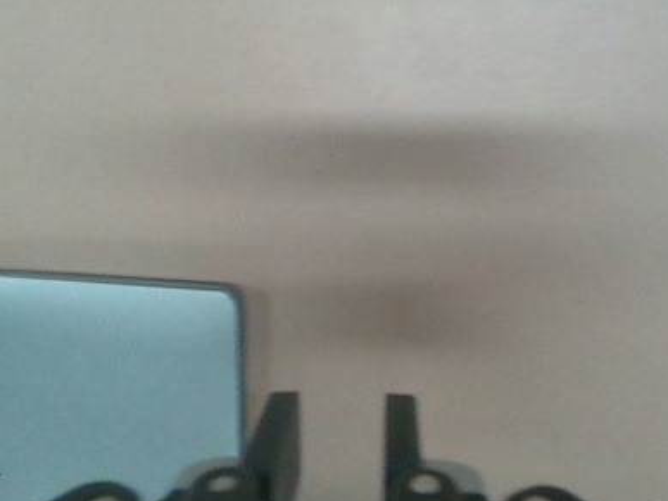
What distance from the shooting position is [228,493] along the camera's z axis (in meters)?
0.120

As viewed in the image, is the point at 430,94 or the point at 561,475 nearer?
the point at 430,94

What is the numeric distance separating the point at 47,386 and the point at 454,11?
28.9cm

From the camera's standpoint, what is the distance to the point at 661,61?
29.3 centimetres

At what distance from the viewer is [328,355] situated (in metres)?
0.356

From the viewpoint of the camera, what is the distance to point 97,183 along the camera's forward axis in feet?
1.160

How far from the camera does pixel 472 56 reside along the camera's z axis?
0.307 metres

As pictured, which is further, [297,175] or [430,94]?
[297,175]

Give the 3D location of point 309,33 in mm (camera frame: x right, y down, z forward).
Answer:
(-12, -105, 317)

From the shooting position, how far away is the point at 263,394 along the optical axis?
368 millimetres

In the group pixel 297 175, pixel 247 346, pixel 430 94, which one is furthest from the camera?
pixel 247 346

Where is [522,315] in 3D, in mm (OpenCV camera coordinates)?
(95, 33, 334)

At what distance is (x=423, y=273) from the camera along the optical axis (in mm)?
337

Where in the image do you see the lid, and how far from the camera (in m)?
(31,372), 0.378 m

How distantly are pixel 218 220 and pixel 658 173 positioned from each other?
0.219 meters

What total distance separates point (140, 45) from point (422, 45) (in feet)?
0.457

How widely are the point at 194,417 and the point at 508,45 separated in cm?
24.8

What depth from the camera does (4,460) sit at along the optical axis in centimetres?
39.4
